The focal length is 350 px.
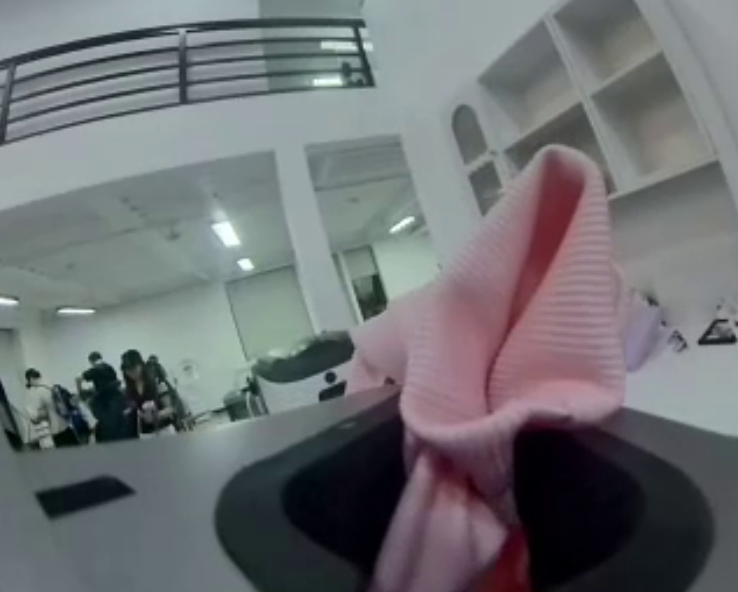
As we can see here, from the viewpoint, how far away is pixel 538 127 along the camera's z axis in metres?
1.040

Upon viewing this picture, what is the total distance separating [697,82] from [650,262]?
2.175ft

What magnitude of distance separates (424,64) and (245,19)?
2.031m

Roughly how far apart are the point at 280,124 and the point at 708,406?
300.4 cm

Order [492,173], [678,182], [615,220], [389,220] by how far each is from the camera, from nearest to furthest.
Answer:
1. [678,182]
2. [615,220]
3. [492,173]
4. [389,220]

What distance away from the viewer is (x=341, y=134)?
2.710 metres

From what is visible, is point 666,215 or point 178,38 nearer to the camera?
point 666,215

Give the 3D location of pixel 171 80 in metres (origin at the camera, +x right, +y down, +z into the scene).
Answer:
(-1.802, -1.690, 2.607)

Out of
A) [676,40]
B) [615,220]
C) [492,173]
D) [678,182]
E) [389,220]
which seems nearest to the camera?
[676,40]

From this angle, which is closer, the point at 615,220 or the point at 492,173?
the point at 615,220

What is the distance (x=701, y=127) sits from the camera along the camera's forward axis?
536 millimetres

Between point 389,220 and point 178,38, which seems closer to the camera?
point 178,38

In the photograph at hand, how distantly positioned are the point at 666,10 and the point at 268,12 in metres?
4.888

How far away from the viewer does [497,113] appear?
1.227 m

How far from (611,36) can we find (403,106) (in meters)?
1.863

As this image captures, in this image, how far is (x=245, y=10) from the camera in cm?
285.9

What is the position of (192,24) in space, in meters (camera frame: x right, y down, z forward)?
(-1.832, -2.352, 2.665)

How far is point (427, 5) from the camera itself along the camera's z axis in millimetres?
1783

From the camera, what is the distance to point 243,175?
9.730ft

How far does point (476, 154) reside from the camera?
1385 millimetres

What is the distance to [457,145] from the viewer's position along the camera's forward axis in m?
1.448

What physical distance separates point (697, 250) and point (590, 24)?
89.3 cm

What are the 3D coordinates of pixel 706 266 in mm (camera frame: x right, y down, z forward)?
(1067, -35, 800)
